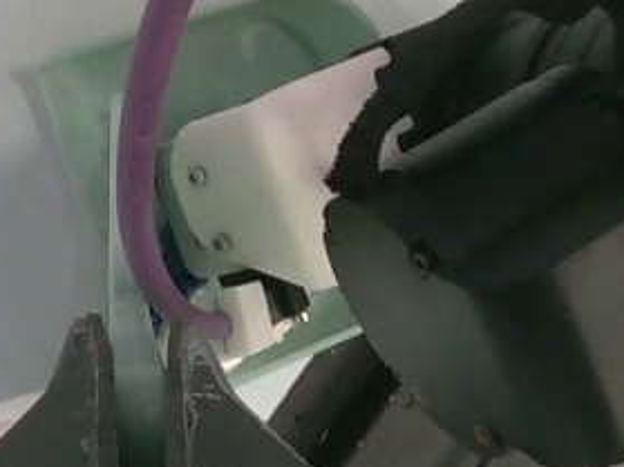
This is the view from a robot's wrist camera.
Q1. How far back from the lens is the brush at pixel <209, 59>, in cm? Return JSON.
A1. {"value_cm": 34.1}

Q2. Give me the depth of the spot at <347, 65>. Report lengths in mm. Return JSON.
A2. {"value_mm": 250}

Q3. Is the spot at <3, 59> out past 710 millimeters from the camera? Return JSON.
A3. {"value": false}

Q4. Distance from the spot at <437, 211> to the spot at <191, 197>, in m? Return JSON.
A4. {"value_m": 0.104}

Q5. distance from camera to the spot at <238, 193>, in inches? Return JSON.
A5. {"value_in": 9.3}

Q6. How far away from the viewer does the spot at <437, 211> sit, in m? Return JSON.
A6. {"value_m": 0.158}

